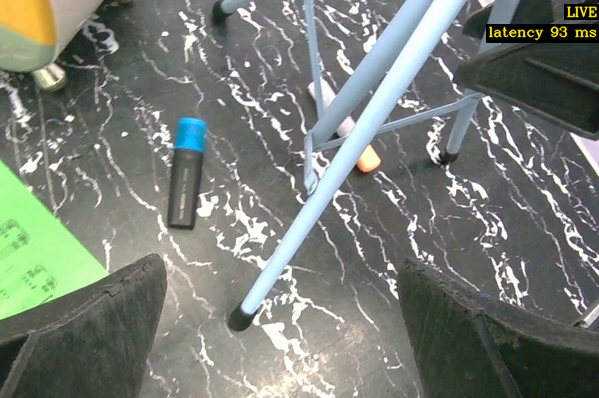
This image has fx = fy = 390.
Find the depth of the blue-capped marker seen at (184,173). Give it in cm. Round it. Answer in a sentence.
In this image, the depth of the blue-capped marker seen at (184,173) is roughly 35 centimetres.
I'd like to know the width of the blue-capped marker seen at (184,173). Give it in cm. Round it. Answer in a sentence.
The blue-capped marker seen at (184,173) is roughly 3 centimetres across.
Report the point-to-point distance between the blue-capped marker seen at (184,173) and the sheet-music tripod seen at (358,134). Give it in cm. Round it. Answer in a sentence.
From the blue-capped marker seen at (184,173) to the sheet-music tripod seen at (358,134) it is 19 centimetres.
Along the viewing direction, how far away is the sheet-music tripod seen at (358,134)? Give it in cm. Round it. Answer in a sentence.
The sheet-music tripod seen at (358,134) is at a depth of 22 centimetres.
